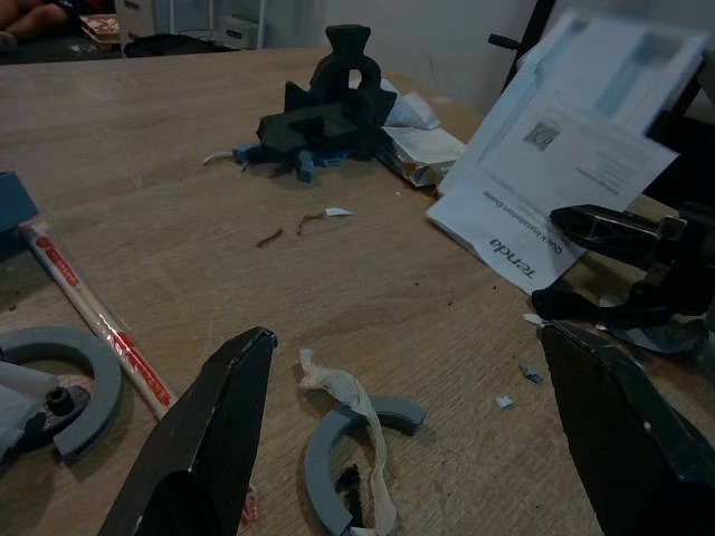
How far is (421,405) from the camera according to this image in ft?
0.72

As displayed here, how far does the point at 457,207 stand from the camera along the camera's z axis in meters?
0.34

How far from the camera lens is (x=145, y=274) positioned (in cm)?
25.7

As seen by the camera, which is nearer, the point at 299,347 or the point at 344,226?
the point at 299,347

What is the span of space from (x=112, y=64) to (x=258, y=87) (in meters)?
0.16

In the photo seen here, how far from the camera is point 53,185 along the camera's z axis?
0.30 meters

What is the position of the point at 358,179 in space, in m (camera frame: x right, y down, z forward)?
(-0.004, -0.076, 0.381)

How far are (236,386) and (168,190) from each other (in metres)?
0.28

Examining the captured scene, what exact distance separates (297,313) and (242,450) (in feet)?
0.56

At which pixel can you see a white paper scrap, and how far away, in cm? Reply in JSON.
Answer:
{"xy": [353, 393], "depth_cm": 20.2}

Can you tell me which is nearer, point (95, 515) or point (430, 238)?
point (95, 515)

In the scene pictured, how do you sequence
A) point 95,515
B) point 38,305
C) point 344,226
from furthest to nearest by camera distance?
point 344,226, point 38,305, point 95,515

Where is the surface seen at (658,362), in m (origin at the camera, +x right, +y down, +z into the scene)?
(0.178, 0.056, 0.274)

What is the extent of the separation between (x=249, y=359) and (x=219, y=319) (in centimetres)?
15.8

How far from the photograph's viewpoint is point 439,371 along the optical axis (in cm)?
23.9

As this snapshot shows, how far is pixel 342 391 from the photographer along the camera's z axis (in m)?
0.20

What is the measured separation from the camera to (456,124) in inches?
20.31

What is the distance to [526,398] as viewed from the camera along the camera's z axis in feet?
0.77
